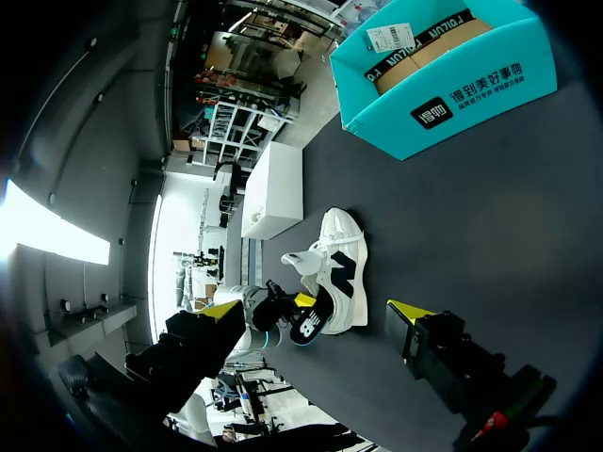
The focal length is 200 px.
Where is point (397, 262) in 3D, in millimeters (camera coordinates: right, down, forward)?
(156, 58, 355)

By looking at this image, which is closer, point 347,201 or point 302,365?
point 347,201

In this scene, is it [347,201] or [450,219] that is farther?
[347,201]

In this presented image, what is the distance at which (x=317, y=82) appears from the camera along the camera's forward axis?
100.84 inches

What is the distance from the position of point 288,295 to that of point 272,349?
63.6 centimetres

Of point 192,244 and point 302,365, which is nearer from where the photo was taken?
point 302,365

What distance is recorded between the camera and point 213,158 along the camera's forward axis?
4537mm

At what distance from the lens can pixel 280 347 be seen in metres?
0.774

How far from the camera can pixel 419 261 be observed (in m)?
0.312

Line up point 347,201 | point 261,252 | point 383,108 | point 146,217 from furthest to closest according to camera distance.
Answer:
point 146,217, point 261,252, point 347,201, point 383,108

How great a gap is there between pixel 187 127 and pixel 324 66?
280.3 centimetres

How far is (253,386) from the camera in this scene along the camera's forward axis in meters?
2.866

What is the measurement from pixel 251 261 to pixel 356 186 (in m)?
1.053

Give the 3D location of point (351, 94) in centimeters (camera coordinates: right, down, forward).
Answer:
(7.2, -27.2, 31.9)

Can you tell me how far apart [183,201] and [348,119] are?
5168 millimetres

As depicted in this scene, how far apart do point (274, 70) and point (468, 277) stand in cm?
535.1

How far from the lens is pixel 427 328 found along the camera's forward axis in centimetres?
6.5

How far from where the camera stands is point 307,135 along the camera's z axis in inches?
102.08

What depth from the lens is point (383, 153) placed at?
404 mm

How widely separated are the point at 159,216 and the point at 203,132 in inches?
93.12

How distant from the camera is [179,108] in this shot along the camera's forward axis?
2.371m

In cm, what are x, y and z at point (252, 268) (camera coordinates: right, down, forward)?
(-41.8, 24.7, 125.9)

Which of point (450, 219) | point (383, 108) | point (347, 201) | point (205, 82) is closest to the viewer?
point (383, 108)
